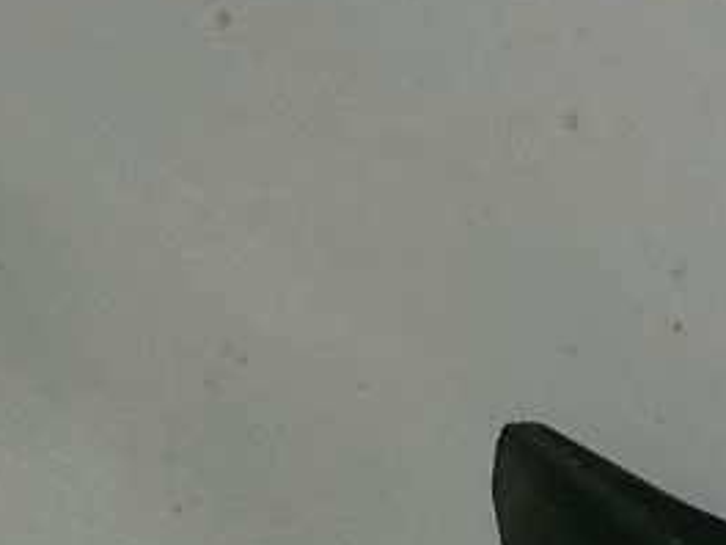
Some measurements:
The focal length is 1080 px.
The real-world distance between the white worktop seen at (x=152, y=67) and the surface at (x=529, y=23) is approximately 198 millimetres.
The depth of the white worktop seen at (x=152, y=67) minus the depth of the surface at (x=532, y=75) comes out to -117 millimetres.
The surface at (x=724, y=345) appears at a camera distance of 548 millimetres.
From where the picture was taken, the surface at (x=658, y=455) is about 506 millimetres away.
